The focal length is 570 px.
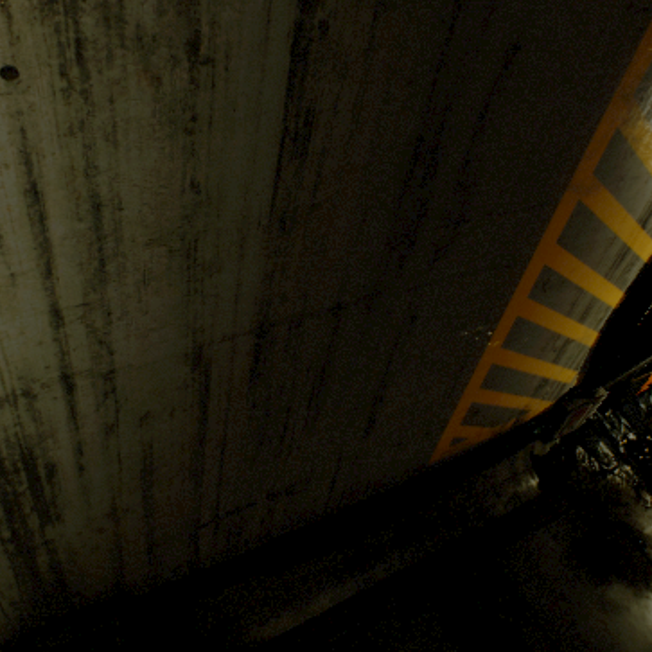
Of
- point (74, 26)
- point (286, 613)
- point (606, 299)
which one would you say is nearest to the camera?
point (74, 26)

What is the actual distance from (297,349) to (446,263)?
3.11 ft

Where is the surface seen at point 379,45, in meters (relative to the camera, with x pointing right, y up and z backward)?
(0.19, 1.00, -1.98)

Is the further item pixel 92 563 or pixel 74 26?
pixel 92 563

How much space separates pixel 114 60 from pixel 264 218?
0.86 metres

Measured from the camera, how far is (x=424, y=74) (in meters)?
2.17

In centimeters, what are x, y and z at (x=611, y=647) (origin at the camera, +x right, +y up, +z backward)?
(247, -277, -541)

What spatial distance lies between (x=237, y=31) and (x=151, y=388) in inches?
63.8

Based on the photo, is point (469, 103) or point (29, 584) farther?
point (29, 584)

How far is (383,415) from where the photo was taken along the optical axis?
409cm

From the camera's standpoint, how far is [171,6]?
5.04 feet

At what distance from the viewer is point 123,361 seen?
2.43 m

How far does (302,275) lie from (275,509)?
224cm

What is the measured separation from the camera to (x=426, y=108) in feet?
7.55

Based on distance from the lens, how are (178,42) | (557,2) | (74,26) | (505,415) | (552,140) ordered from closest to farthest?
(74,26), (178,42), (557,2), (552,140), (505,415)

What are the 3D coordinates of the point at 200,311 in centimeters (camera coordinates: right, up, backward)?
(-55, 7, -245)

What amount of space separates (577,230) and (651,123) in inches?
29.0

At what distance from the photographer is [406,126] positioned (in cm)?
231

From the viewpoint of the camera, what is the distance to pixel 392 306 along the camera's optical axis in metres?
3.19

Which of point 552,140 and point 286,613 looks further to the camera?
point 286,613

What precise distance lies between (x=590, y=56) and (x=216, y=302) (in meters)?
2.04

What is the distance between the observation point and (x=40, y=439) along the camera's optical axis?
98.4 inches

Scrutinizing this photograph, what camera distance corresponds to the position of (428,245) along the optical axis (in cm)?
296
